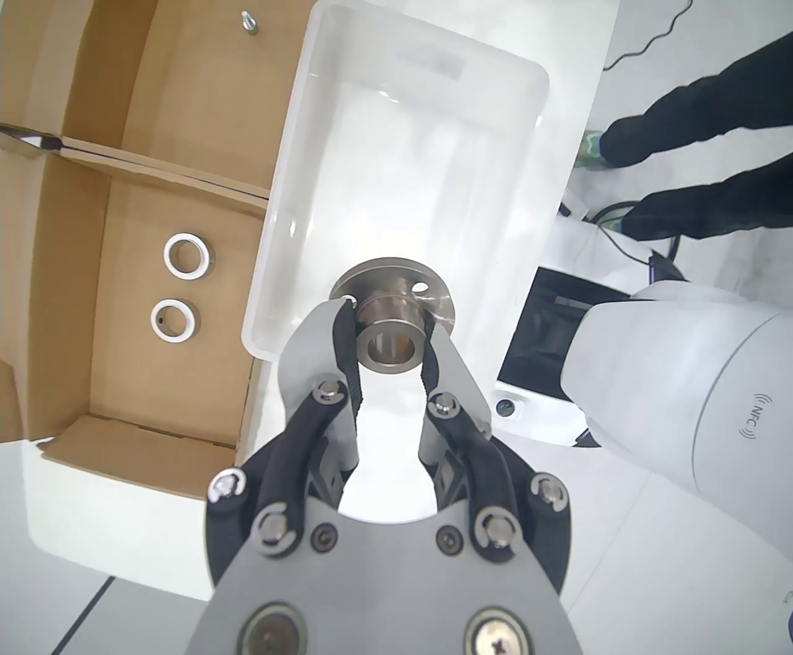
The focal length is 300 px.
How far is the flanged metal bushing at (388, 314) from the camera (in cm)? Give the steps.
Physical size ≈ 4.2 cm
Edge pixels: (356, 330), (446, 287)
Apparent size = √((446 − 356)² + (330 − 287)²) = 100 px
Depth = focal length × physical size ÷ apparent size = 300 × 4.2 ÷ 100 = 12.6 cm
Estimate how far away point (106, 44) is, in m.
0.244
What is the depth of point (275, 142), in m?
0.308
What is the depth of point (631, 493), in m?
1.262
